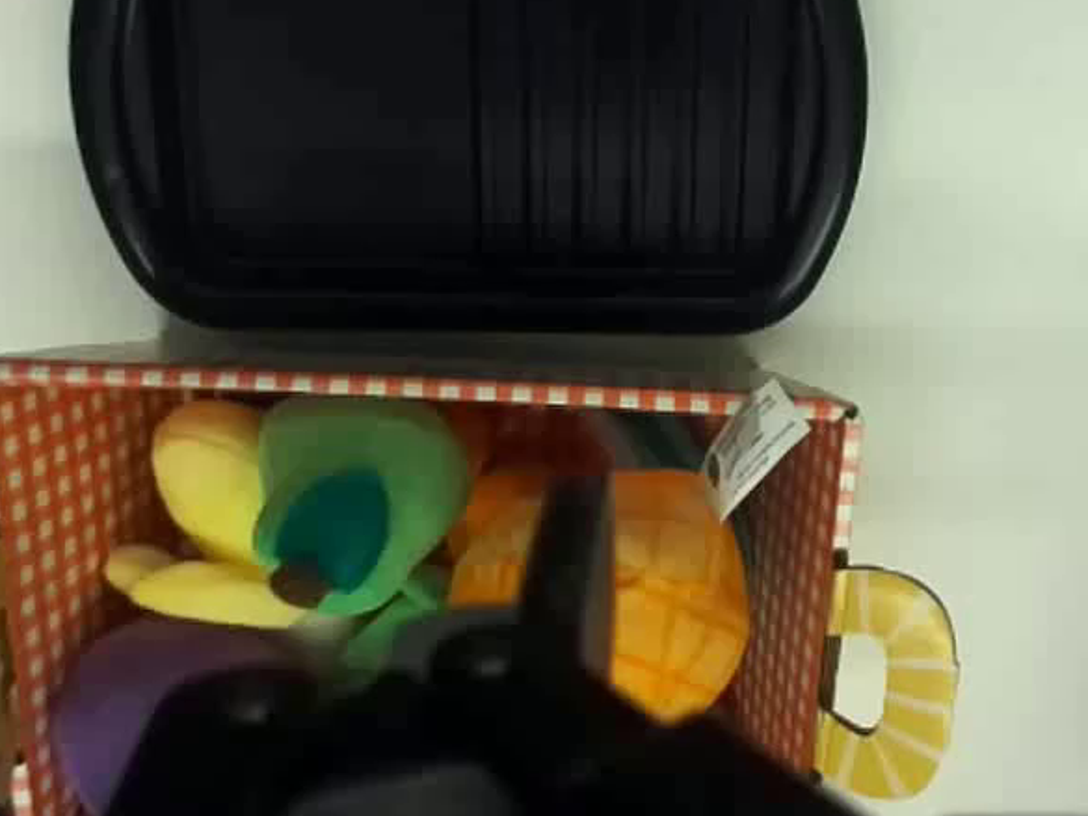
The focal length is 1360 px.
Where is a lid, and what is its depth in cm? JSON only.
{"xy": [469, 84], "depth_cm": 46.6}
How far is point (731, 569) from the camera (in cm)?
41.1
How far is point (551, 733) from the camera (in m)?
0.105
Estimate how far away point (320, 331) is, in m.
0.477
